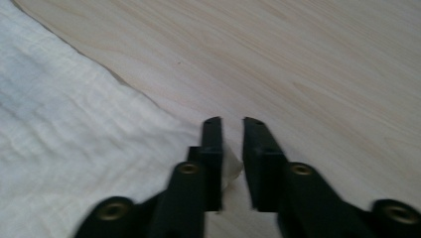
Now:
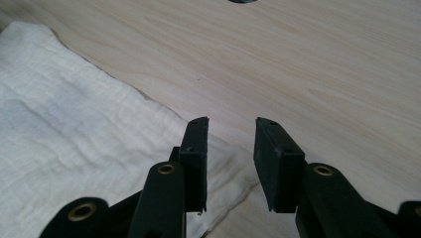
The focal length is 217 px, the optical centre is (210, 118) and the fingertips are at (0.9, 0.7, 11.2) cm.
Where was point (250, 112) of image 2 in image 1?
[232, 103]
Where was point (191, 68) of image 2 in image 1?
[171, 50]
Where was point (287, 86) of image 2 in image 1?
[271, 77]
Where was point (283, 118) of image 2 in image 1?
[265, 111]
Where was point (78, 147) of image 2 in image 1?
[36, 132]
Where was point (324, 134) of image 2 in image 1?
[304, 130]
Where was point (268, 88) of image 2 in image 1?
[252, 78]
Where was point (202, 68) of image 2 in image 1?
[182, 50]
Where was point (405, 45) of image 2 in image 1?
[388, 43]
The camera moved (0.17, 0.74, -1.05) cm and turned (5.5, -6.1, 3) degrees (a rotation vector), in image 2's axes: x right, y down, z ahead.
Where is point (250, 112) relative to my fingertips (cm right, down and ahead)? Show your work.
Match in image 1: (232, 103)
Lens distortion: small
Corrected for the turn = (232, 103) rotated by (-5.5, 6.1, -3) degrees = (255, 122)
Disparity in y = 122 − 112 = 10 px
Pixels from centre = 122 − 118 = 4 px
Depth = (focal length × move down − pixels from centre × move ahead) ÷ disparity = (217 × 0.74 − 4 × (-1.05)) ÷ 10 = (160.58 − (-4.2)) ÷ 10 = 164.78 ÷ 10 = 16.5 cm
Right of the camera = (x − centre x) × depth ÷ focal length = (250 − 210) × 16.5 ÷ 217 = 3.0 cm
Down from the camera = (y − centre y) × depth ÷ focal length = (112 − 118) × 16.5 ÷ 217 = -0.5 cm
Offset = (right, down, depth) − fingertips = (3.0, -0.5, 16.5) − (0.9, 0.7, 11.2) = (2.1, -1.2, 5.3) cm
Would closing now pinch that exact spot? no
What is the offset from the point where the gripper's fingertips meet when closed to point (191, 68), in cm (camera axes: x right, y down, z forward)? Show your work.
Match in image 1: (171, 50)
Lens distortion: small
Corrected for the turn = (171, 50) rotated by (-5.5, 6.1, -3) degrees = (192, 74)
Disparity in y = 74 − 68 = 6 px, too small to triangulate
Estimated depth ≈ 19.0 cm
Right of the camera = (x − centre x) × depth ÷ focal length = (191 − 210) × 19.0 ÷ 217 = -1.7 cm
Down from the camera = (y − centre y) × depth ÷ focal length = (68 − 118) × 19.0 ÷ 217 = -4.4 cm
Offset = (right, down, depth) − fingertips = (-1.7, -4.4, 19.0) − (0.9, 0.7, 11.2) = (-2.6, -5.1, 7.8) cm
Would closing now pinch that exact spot? no
